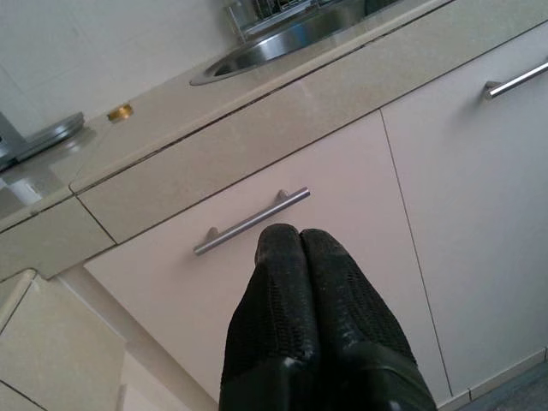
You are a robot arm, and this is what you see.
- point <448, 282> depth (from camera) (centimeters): 56
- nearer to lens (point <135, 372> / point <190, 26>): point <135, 372>
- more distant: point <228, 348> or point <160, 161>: point <160, 161>
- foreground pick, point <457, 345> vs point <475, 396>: point <457, 345>
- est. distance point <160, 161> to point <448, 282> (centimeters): 48
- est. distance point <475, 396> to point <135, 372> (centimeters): 73
